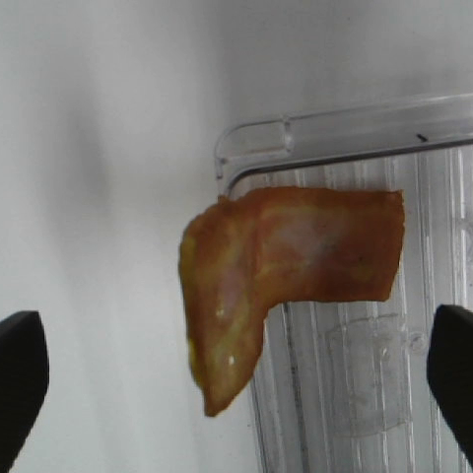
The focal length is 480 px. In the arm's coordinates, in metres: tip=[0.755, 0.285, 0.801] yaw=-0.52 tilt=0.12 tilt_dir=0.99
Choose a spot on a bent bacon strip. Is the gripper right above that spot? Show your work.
Bent bacon strip: at (290, 256)
Spot straight below the gripper: (237, 342)
Gap right in the picture: about 0.020 m
Gap up in the picture: about 0.002 m
Picture right, in the arm's axes = (cos(yaw), sin(yaw)) = (cos(-0.52), sin(-0.52)) = (0.868, -0.497)
Picture up, in the arm's axes = (-sin(yaw), cos(yaw)) = (0.497, 0.868)
Move = gap right * picture right + gap up * picture up = 0.020 * (0.868, -0.497) + 0.002 * (0.497, 0.868) = (0.018, -0.008) m
Target = tip + move = (0.755, 0.285) + (0.018, -0.008) = (0.773, 0.277) m
Length of the move = sqrt(0.018^2 + (-0.008)^2) = 0.01970 m
Lined up (within 0.02 m)? 0.01970 < 0.02, so yes
